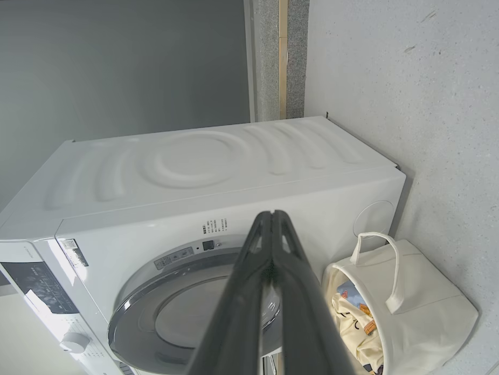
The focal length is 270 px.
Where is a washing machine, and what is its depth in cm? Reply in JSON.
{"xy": [112, 240], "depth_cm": 46.4}
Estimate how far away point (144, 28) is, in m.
1.083
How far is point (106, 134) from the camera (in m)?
1.207
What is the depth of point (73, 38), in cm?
101.7
